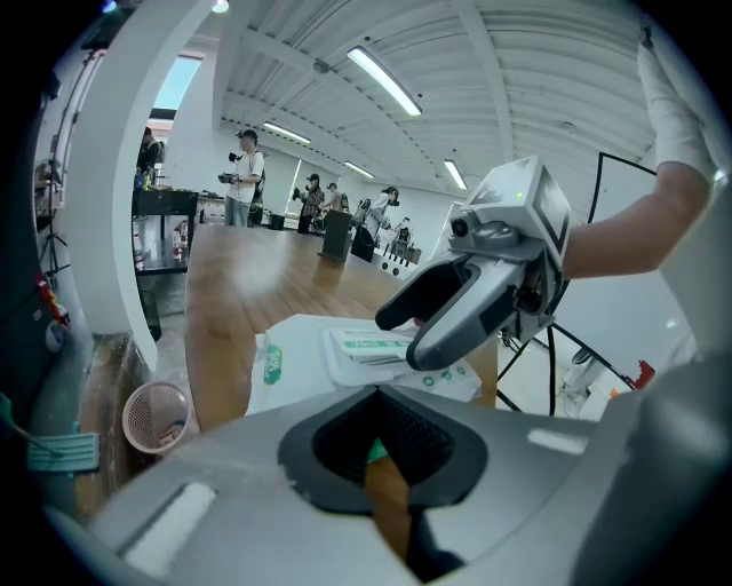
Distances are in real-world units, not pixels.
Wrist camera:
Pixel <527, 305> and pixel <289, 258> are 497 mm apart.
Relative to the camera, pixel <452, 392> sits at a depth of 118 mm.
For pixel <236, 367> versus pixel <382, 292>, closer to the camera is pixel <236, 367>.
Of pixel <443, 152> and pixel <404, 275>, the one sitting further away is pixel <443, 152>.
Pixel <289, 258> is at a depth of 448 mm.
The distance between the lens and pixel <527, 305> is 109 mm.
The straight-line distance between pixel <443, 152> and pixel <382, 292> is 3815 mm.
